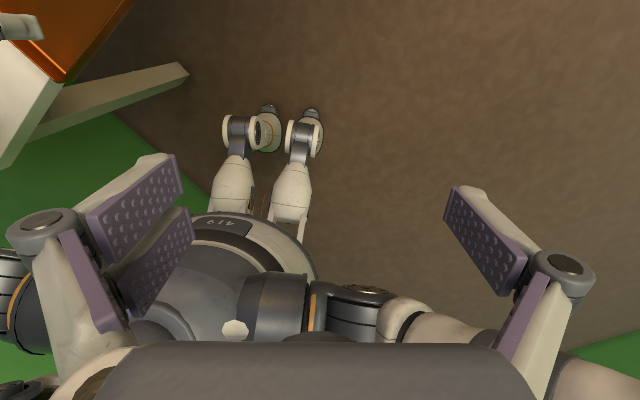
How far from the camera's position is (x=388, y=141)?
1.199 metres

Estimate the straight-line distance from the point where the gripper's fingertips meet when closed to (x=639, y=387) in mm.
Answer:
207

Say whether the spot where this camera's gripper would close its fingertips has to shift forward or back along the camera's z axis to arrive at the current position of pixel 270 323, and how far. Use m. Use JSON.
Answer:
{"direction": "forward", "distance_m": 0.161}

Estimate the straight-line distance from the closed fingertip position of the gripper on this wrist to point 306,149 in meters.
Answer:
0.650

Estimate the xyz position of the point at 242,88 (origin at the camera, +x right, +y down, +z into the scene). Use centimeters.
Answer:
(-30.4, -43.8, 111.8)

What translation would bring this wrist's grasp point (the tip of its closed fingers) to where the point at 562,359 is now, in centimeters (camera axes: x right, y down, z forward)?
(15.9, 10.3, 5.2)

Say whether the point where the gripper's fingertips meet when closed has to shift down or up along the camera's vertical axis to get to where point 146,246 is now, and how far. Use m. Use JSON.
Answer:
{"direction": "down", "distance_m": 0.017}

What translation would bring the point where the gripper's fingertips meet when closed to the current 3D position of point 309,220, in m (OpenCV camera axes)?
(-0.052, 0.103, 1.301)

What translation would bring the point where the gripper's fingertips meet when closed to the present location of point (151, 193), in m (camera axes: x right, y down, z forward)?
(-0.061, -0.003, -0.028)

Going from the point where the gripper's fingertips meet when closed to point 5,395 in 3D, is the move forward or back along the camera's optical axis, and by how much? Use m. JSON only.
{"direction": "forward", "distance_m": 0.032}

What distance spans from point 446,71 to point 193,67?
95.0cm

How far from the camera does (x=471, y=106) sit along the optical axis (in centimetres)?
110.8

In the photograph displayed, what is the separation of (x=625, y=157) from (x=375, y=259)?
114.6cm

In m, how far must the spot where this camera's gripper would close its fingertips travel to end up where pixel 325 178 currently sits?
1.177

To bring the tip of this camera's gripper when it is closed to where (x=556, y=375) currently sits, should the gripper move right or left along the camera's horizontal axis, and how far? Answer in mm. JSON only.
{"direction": "right", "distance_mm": 147}

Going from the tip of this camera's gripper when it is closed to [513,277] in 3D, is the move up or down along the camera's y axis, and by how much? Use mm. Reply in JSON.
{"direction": "down", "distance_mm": 25}

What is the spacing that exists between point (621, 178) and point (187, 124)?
6.155 feet

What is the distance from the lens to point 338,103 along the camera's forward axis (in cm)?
112.9

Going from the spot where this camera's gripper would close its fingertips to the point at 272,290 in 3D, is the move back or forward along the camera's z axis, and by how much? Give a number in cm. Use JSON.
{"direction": "forward", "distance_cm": 18.2}

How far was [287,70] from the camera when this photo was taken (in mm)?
1075
